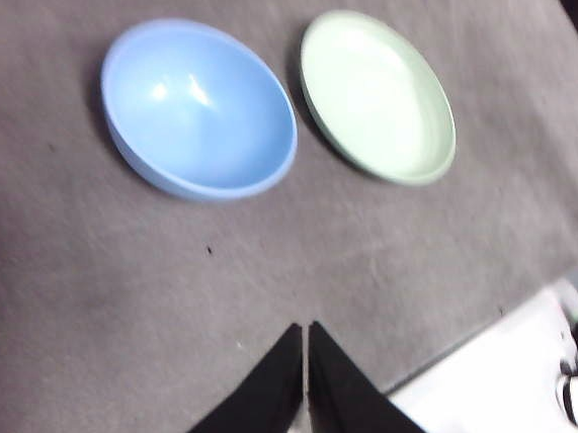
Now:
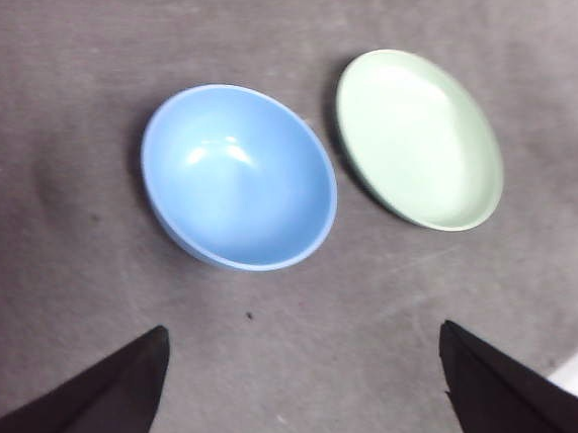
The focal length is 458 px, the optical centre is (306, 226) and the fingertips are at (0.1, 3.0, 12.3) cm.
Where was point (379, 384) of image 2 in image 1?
[337, 319]
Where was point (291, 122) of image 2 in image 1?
[252, 64]
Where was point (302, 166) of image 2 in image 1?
[263, 106]
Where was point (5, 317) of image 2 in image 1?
out of view
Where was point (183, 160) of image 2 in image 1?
[145, 93]
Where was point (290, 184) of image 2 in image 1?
[251, 124]
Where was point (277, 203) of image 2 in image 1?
[239, 143]
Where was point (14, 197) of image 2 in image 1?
out of view
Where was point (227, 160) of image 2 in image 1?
[189, 100]
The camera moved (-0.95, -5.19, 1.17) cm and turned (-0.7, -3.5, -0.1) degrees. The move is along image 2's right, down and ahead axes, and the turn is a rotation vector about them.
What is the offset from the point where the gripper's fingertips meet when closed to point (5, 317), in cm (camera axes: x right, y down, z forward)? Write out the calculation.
Match in image 1: out of view, so can't triangulate
Depth ≈ 26.5 cm
Right of the camera ≈ -17.2 cm
Down from the camera ≈ 5.2 cm
Offset = (right, down, depth) - fingertips = (-17.2, 5.2, 26.5) - (0.1, 3.0, 12.3) = (-17.3, 2.2, 14.2) cm
Between the fingers? no
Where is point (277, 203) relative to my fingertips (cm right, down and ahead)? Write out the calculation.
Match in image 1: (239, 143)
Lens distortion: small
Corrected for the turn = (239, 143) rotated by (0.7, 3.5, 0.1) degrees = (267, 138)
Disparity in y = 138 - 203 = -65 px
Pixels from centre = 138 - 226 = -88 px
Depth = (focal length × move down - pixels from centre × move ahead) / disparity = (458 × (-5.19) - (-88) × 1.17) / (-65) = (-2377.02 - (-102.96)) / (-65) = -2274.06 / (-65) = 35.0 cm
Right of the camera = (x - centre x) × depth / focal length = (277 - 306) × 35.0 / 458 = -2.2 cm
Down from the camera = (y - centre y) × depth / focal length = (203 - 226) × 35.0 / 458 = -1.8 cm
Offset = (right, down, depth) - fingertips = (-2.2, -1.8, 35.0) - (0.1, 3.0, 12.3) = (-2.3, -4.8, 22.7) cm
Between the fingers? no
